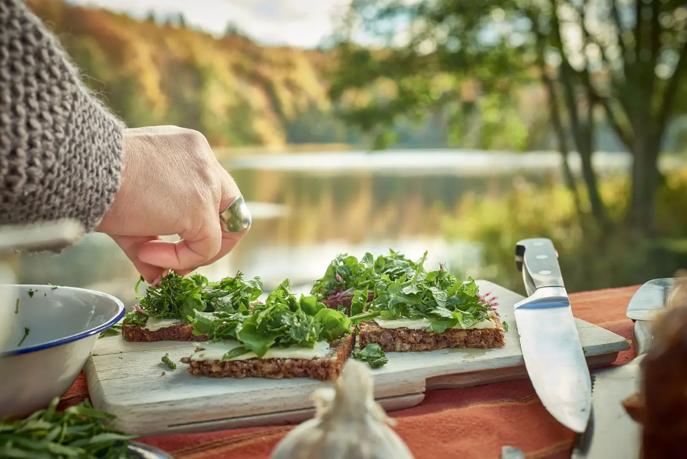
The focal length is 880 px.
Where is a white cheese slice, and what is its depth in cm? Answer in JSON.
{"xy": [271, 353], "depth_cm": 70.8}
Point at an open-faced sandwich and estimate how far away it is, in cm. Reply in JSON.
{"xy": [273, 339], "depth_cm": 70.5}
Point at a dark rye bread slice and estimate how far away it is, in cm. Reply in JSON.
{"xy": [279, 364], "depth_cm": 70.6}
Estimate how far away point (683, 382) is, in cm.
52.4
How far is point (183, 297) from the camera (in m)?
0.826
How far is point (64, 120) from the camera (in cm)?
63.2
